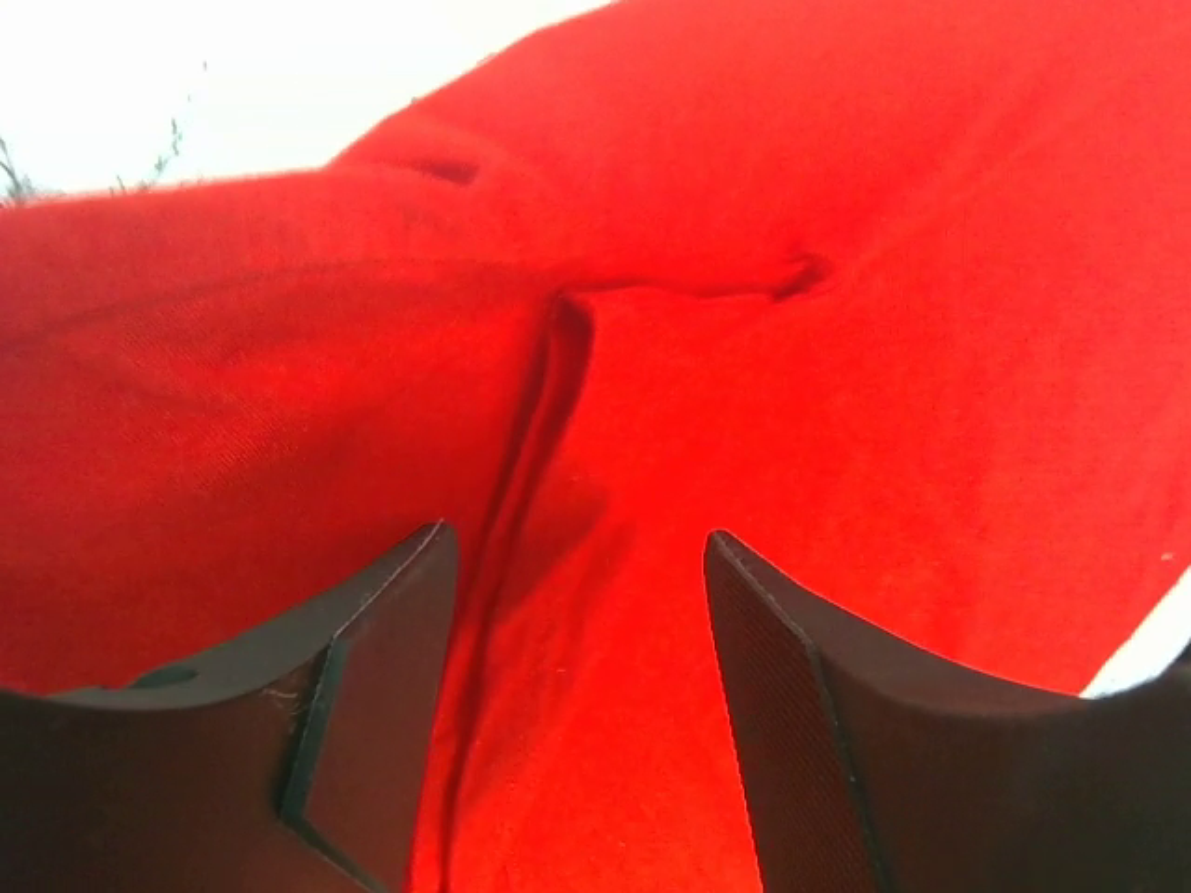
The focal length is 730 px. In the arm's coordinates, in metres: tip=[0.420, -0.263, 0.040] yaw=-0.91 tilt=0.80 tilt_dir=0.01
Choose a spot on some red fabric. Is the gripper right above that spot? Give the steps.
Red fabric: pixel (812, 278)
Where the gripper would land: (539, 519)
Gap right in the picture ≈ 0.081 m
Gap up in the picture ≈ 0.050 m
Picture right, in the arm's axes = (cos(yaw), sin(yaw)) = (cos(-0.91), sin(-0.91)) = (0.614, -0.790)
Picture up, in the arm's axes = (-sin(yaw), cos(yaw)) = (0.790, 0.614)
Move = gap right × picture right + gap up × picture up = 0.081 × (0.614, -0.790) + 0.050 × (0.790, 0.614) = (0.089, -0.033) m
New position = tip + move = (0.420, -0.263) + (0.089, -0.033) = (0.509, -0.296) m
Distance to move = √(0.089² + (-0.033)²) = 0.095 m
Lined up (within 0.02 m)? 0.095 ≥ 0.02, so no
